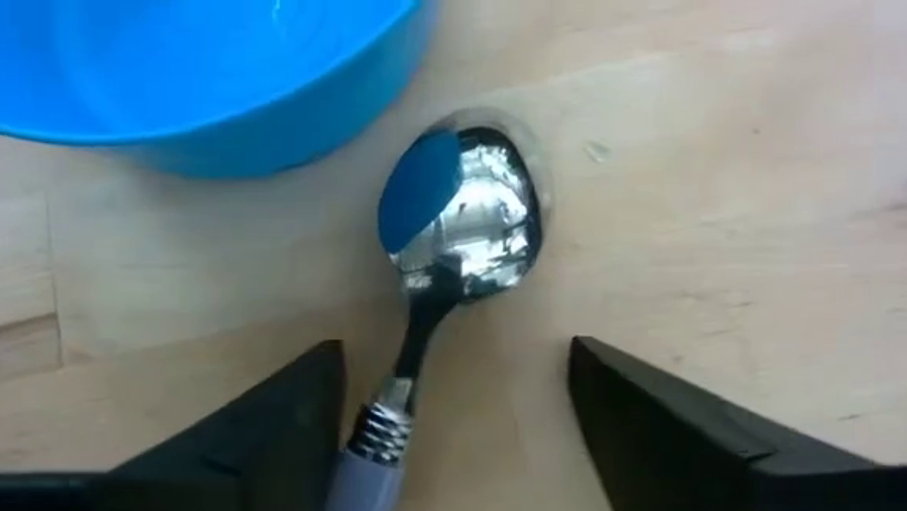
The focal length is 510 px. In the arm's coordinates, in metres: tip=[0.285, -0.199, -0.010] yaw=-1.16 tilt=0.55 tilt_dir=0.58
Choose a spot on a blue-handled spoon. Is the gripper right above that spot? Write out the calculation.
Blue-handled spoon: pixel (453, 213)
Where the gripper would land: (468, 365)
Error right in the picture ≈ -0.002 m
Error up in the picture ≈ 0.029 m
Picture right, in the arm's axes = (cos(yaw), sin(yaw)) = (cos(-1.16), sin(-1.16)) = (0.399, -0.917)
Picture up, in the arm's axes = (-sin(yaw), cos(yaw)) = (0.917, 0.399)
Move = error right * picture right + error up * picture up = -0.002 * (0.399, -0.917) + 0.029 * (0.917, 0.399) = (0.026, 0.013) m
Target = tip + move = (0.285, -0.199) + (0.026, 0.013) = (0.311, -0.186) m
Length of the move = sqrt(0.026^2 + 0.013^2) = 0.029 m
Lined up (within 0.02 m)? 0.029 >= 0.02, so no
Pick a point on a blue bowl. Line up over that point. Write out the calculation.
Blue bowl: pixel (153, 71)
Where the gripper would land: (468, 365)
Error right in the picture ≈ -0.075 m
Error up in the picture ≈ 0.070 m
Picture right, in the arm's axes = (cos(yaw), sin(yaw)) = (cos(-1.16), sin(-1.16)) = (0.399, -0.917)
Picture up, in the arm's axes = (-sin(yaw), cos(yaw)) = (0.917, 0.399)
Move = error right * picture right + error up * picture up = -0.075 * (0.399, -0.917) + 0.070 * (0.917, 0.399) = (0.034, 0.097) m
Target = tip + move = (0.285, -0.199) + (0.034, 0.097) = (0.319, -0.102) m
Length of the move = sqrt(0.034^2 + 0.097^2) = 0.103 m
Lined up to begin with (within 0.02 m)? 0.103 >= 0.02, so no
